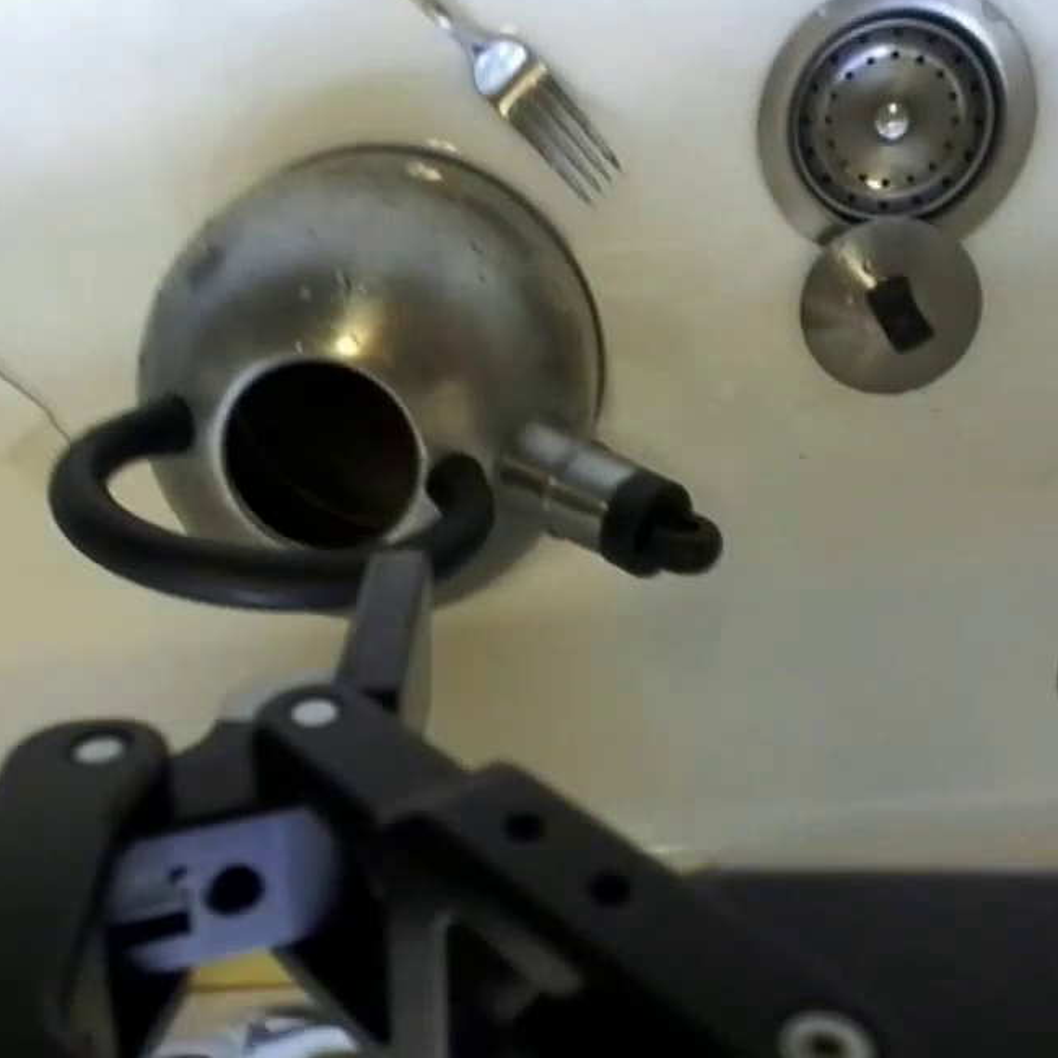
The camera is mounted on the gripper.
Would you say the small metal lid located at x=892, y=290 is wider than 10 cm? Return a boolean. False
Camera-to-arched handle range? 33.5 cm
